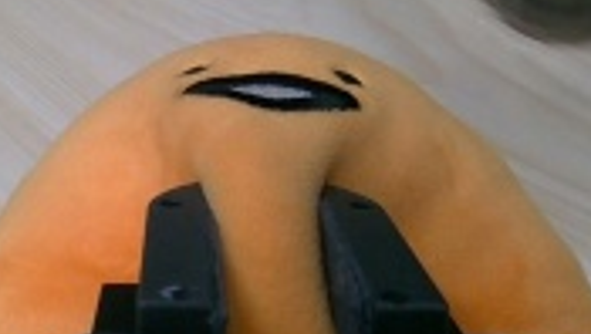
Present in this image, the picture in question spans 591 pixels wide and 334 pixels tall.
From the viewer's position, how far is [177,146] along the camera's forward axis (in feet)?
0.40

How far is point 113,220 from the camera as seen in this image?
114 millimetres

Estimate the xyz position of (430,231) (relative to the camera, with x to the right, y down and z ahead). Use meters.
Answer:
(0.021, 0.010, 0.123)

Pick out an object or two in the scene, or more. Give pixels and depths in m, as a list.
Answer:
- orange plush toy (261, 150): 0.107 m

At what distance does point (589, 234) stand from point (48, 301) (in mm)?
165

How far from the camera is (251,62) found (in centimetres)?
15.8

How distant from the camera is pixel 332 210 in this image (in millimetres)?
96

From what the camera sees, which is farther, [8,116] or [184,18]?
[184,18]

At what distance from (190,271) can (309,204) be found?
2.5 cm

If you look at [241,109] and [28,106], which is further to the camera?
[28,106]

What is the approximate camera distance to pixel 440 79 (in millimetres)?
256

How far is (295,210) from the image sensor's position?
0.10 meters

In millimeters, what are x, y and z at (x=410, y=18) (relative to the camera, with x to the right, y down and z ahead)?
(40, -53, 275)

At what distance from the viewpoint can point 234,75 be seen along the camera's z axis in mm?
149

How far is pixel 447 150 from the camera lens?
0.14m

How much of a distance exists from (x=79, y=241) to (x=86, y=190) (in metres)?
0.01

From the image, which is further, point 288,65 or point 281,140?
point 288,65

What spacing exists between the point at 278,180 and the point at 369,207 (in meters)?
0.01
